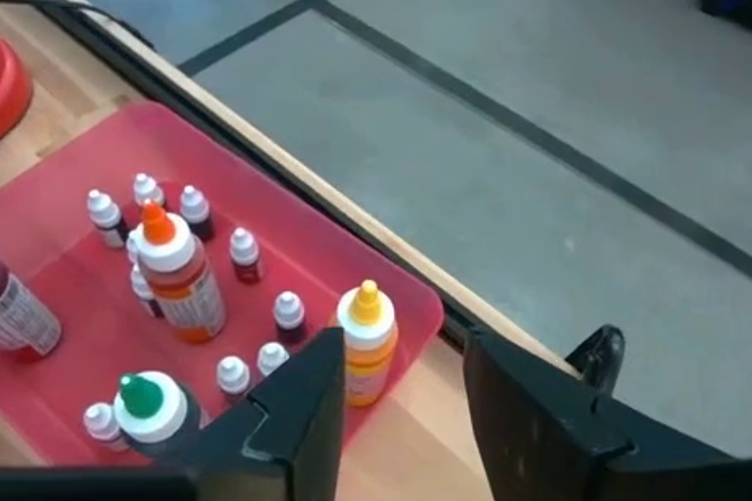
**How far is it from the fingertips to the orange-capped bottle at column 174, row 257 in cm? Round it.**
19

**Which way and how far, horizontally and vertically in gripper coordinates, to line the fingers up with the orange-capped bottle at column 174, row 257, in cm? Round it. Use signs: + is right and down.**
(-11, 3)

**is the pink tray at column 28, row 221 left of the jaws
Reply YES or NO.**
YES.

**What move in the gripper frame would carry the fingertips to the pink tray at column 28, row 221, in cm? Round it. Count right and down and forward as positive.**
(-22, 4, 23)

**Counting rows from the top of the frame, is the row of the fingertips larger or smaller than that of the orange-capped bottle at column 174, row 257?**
Larger.

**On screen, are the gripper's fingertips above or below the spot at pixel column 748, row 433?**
Above.

